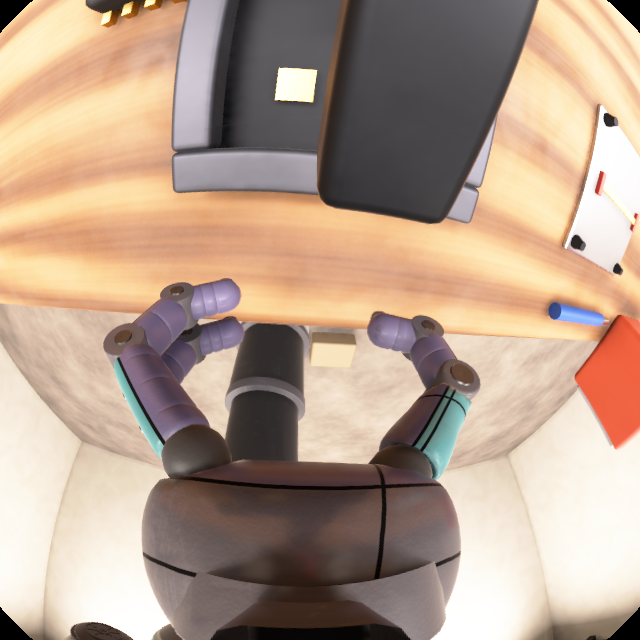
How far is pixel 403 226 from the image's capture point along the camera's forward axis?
0.13 meters

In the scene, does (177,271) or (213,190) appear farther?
(177,271)

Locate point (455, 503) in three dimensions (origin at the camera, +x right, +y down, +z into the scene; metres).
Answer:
(1.961, 2.656, 2.728)

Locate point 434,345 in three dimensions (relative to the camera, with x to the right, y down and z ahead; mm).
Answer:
(35, 8, 73)

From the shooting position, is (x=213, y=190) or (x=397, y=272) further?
(x=397, y=272)

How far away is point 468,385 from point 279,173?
3.89 inches

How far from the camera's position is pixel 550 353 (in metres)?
1.59

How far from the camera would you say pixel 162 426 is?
3.5 centimetres

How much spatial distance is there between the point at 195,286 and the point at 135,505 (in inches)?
158.33

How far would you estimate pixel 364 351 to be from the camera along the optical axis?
1.40m

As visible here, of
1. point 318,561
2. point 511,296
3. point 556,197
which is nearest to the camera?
point 318,561

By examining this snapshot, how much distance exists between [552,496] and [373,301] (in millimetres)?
4716

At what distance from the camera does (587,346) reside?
5.311 feet

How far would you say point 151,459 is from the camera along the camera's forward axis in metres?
2.58

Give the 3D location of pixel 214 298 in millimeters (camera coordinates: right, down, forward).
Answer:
(-30, -6, 71)

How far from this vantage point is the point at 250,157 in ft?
0.28

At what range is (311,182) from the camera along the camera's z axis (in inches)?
3.69

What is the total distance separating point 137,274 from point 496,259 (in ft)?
0.79

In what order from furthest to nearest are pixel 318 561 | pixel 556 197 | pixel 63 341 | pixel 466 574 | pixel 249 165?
1. pixel 466 574
2. pixel 63 341
3. pixel 556 197
4. pixel 249 165
5. pixel 318 561

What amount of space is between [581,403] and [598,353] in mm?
3820

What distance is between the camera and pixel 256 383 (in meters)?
0.36

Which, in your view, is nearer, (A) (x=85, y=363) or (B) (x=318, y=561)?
(B) (x=318, y=561)

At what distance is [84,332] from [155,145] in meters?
1.88
